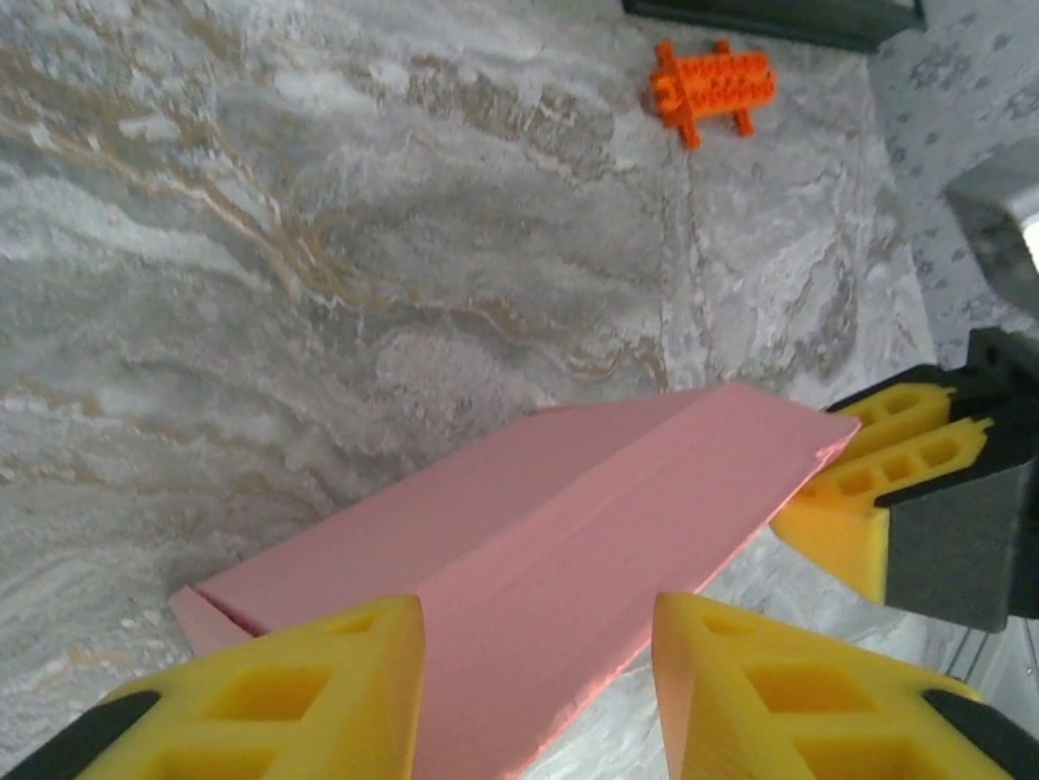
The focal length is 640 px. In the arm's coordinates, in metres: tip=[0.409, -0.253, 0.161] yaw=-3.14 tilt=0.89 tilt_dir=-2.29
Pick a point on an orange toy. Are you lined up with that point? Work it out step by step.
Orange toy: at (723, 82)
Where the gripper would land if lowered straight down: (313, 575)
Error right in the image ~ 0.229 m
Error up in the image ~ 0.256 m
Image right, in the arm's axes = (cos(yaw), sin(yaw)) = (cos(-3.14), sin(-3.14)) = (-1.000, -0.002)
Image up, in the arm's axes = (-sin(yaw), cos(yaw)) = (0.002, -1.000)
Move = error right * image right + error up * image up = 0.229 * (-1.000, -0.002) + 0.256 * (0.002, -1.000) = (-0.228, -0.256) m
Goal = tip + move = (0.409, -0.253) + (-0.228, -0.256) = (0.181, -0.509) m
Distance to move = sqrt((-0.228)**2 + (-0.256)**2) = 0.343 m
Lined up (within 0.02 m)? 0.343 >= 0.02, so no
